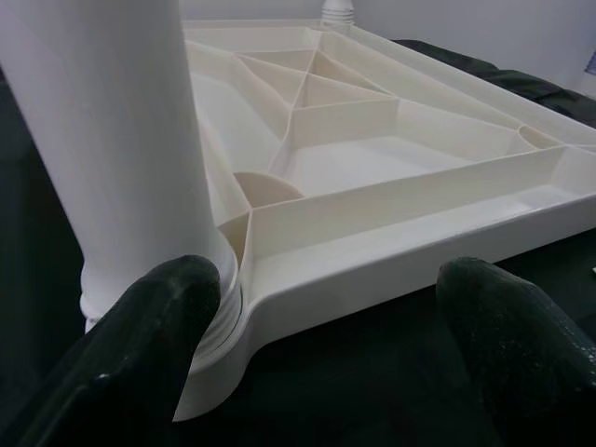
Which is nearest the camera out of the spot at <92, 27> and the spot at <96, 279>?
the spot at <92, 27>

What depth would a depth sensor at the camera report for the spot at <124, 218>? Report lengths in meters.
0.088 m

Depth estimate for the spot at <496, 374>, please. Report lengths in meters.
0.073 m

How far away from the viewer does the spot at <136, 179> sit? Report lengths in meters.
0.084 m

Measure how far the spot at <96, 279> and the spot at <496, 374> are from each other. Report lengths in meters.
0.098 m

